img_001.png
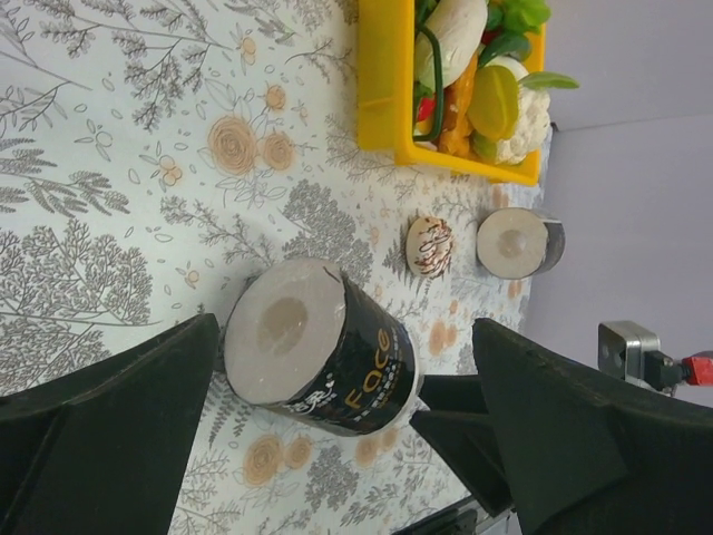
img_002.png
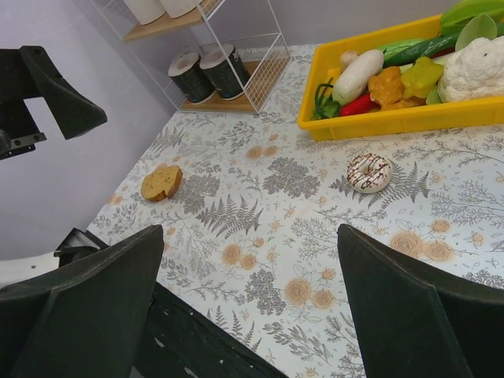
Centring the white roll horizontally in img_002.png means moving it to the right.
